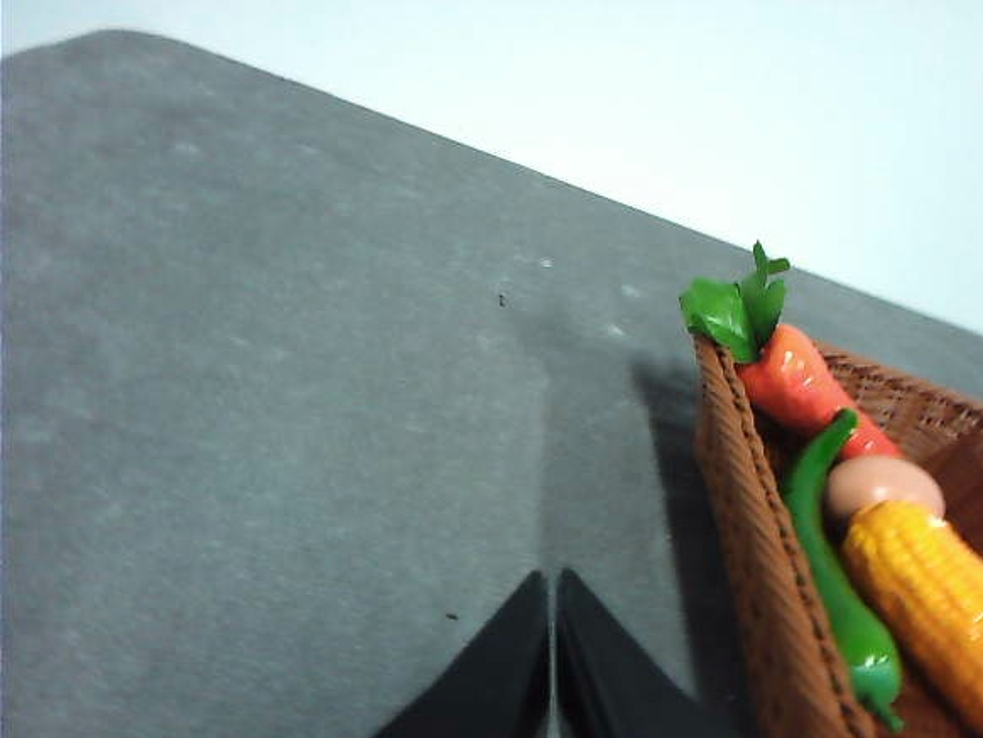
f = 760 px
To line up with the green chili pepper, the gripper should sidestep right.
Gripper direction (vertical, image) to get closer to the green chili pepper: down.
